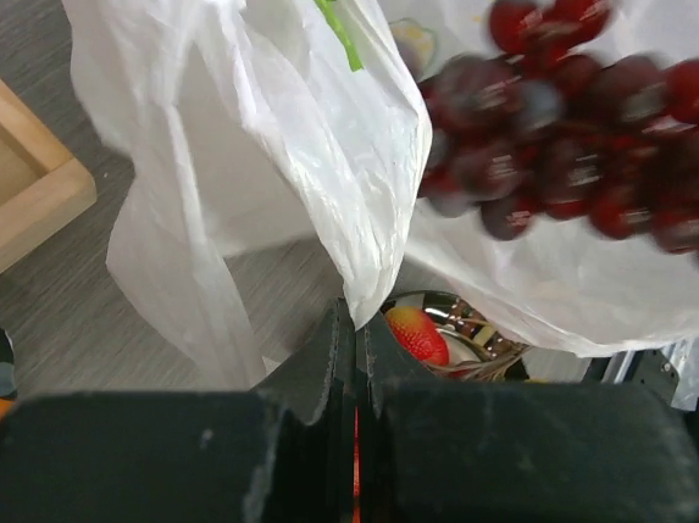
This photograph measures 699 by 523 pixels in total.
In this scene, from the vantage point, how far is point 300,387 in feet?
0.28

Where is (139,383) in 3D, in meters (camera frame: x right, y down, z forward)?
(-0.133, 0.077, 0.307)

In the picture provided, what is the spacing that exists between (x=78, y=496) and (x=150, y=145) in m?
0.10

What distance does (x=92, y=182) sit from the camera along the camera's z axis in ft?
0.87

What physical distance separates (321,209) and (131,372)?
0.801 feet

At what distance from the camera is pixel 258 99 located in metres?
0.11

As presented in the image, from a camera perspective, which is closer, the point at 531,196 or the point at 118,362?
the point at 531,196

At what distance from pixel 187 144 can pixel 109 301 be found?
22.2 cm

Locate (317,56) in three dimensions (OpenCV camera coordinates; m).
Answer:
(-0.008, -0.051, 0.118)

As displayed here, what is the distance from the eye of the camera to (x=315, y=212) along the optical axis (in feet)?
0.39

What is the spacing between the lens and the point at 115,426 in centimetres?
3.4

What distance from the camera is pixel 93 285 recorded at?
303mm

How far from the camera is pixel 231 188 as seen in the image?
12.6cm

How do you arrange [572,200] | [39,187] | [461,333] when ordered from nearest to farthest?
[572,200] → [39,187] → [461,333]

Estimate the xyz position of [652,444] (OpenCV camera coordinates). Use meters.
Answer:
(0.020, 0.012, 0.032)

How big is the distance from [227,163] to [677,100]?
0.416 ft

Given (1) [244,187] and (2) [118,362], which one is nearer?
(1) [244,187]

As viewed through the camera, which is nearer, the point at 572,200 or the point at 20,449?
the point at 20,449

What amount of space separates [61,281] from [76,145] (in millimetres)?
87

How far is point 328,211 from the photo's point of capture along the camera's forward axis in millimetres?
118

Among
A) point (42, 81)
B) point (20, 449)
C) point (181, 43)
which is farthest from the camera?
point (42, 81)

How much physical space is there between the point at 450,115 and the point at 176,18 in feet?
0.24

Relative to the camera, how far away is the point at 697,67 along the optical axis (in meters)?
0.13
